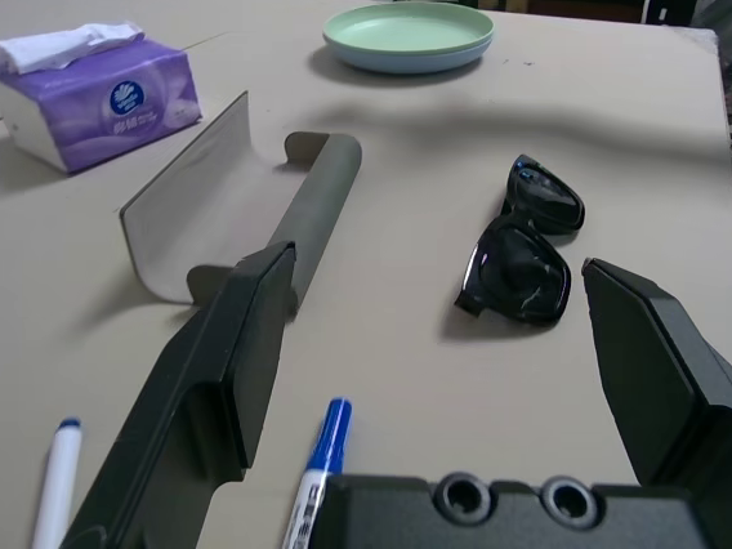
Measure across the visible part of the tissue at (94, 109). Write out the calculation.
True size ≈ 8.1 cm
Opposite edges: (84, 56), (104, 160)
Size in pixels = √((104 - 84)² + (160 - 56)²) = 106 px
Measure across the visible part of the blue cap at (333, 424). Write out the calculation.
True size ≈ 3.0 cm
Opposite edges: (324, 469), (339, 398)
Size in pixels = √((339 - 324)² + (469 - 398)²) = 73 px
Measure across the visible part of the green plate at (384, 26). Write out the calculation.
True size ≈ 19.0 cm
Opposite edges: (325, 24), (491, 31)
Size in pixels = √((491 - 325)² + (31 - 24)²) = 166 px
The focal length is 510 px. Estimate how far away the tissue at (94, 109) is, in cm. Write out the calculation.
Depth = focal length · true size / size in pixels = 510 · 8.1 / 106 = 39.0 cm
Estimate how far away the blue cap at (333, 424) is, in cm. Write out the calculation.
Depth = focal length · true size / size in pixels = 510 · 3.0 / 73 = 21.0 cm
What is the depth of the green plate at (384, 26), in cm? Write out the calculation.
Depth = focal length · true size / size in pixels = 510 · 19.0 / 166 = 58.4 cm
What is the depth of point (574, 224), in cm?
31.2
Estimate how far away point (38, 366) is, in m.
0.240
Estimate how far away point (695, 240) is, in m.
0.310
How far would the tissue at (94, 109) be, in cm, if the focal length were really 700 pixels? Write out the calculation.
Depth = focal length · true size / size in pixels = 700 · 8.1 / 106 = 53.5 cm
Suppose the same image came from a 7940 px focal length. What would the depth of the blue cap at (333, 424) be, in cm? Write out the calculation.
Depth = focal length · true size / size in pixels = 7940 · 3.0 / 73 = 326.3 cm
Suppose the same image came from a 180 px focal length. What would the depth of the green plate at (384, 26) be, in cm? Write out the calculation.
Depth = focal length · true size / size in pixels = 180 · 19.0 / 166 = 20.6 cm
